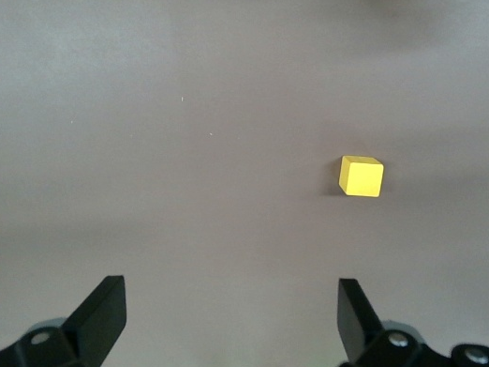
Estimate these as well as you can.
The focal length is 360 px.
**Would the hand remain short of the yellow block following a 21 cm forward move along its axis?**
Yes

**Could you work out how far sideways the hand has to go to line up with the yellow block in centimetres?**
right 16.1

